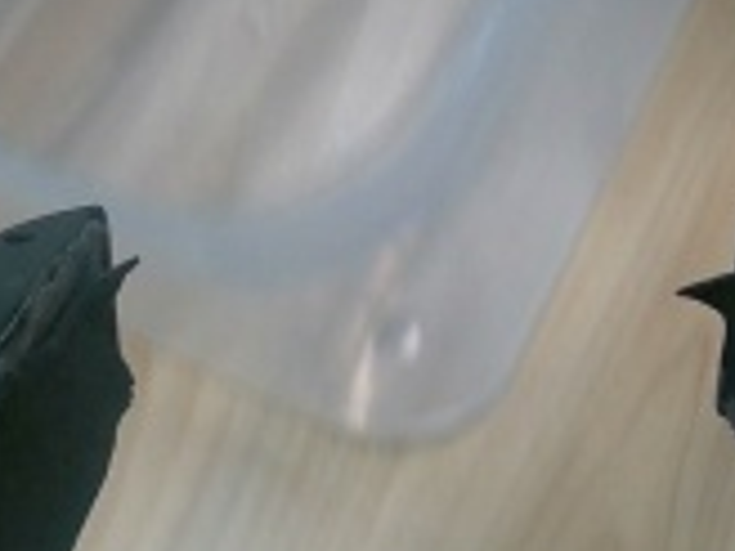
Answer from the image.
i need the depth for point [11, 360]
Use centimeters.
7.8 cm
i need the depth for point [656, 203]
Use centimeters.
23.3 cm
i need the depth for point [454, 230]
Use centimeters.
24.3 cm
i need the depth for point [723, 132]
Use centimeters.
23.8 cm
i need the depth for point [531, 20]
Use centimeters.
26.9 cm
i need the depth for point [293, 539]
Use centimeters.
21.6 cm
